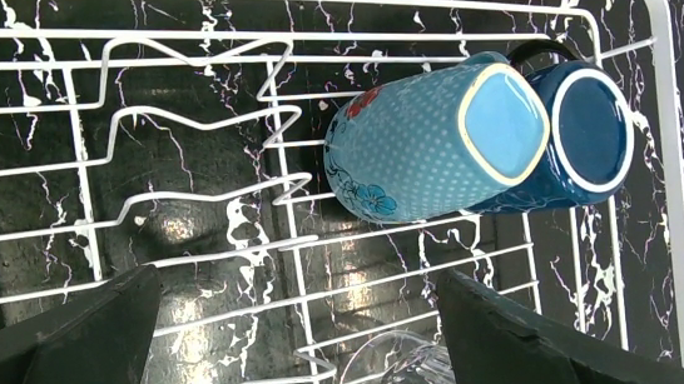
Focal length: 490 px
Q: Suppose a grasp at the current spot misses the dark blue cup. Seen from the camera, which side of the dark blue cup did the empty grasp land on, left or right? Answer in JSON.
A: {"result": "left"}
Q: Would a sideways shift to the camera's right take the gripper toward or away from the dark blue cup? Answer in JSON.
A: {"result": "toward"}
